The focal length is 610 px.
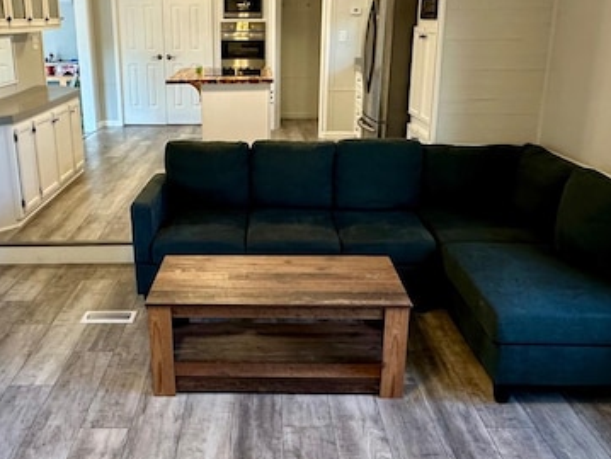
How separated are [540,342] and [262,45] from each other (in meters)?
6.62

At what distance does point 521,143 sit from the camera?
419cm

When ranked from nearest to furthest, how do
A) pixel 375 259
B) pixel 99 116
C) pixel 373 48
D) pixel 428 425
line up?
pixel 428 425 < pixel 375 259 < pixel 373 48 < pixel 99 116

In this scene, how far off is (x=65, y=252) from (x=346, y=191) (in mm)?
1962

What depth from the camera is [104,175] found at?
5.93 m

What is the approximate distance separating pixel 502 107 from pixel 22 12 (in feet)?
12.4

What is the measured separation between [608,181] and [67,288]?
3.08 m

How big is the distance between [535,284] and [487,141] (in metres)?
1.62

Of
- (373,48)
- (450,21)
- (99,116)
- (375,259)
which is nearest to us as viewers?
(375,259)

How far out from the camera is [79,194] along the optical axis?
17.3 feet

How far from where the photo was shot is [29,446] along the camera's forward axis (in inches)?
91.6

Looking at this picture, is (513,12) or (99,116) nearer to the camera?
(513,12)

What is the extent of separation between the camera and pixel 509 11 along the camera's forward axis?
3925mm

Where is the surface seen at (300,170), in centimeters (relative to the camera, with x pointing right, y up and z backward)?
(-4, 38, -389)

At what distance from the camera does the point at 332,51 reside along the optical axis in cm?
748

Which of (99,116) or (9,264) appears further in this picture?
(99,116)

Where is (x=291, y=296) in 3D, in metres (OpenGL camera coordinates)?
(-0.06, -0.29, -2.62)

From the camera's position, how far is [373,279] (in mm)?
2825

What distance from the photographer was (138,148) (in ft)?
23.5

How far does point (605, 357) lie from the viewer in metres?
2.66

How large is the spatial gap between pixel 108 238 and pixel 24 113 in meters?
1.23

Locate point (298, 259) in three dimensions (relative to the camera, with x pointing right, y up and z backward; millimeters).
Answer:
(-40, -146, -3036)

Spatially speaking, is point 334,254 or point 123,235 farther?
point 123,235
